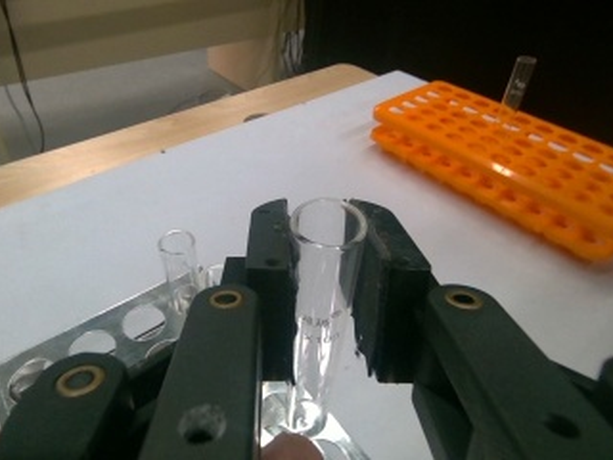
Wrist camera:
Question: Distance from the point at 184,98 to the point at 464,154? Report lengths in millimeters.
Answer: Best guess: 1740 mm.

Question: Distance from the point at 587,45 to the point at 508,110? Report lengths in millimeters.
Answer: Best guess: 659 mm.

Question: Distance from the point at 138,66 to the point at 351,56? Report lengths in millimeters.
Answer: Best guess: 1269 mm.

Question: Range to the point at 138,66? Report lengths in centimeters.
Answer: 210 cm from the camera.

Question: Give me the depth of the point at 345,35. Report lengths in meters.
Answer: 1.38 m, roughly.

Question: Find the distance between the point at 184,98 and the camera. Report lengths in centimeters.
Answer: Roughly 187 cm from the viewpoint.

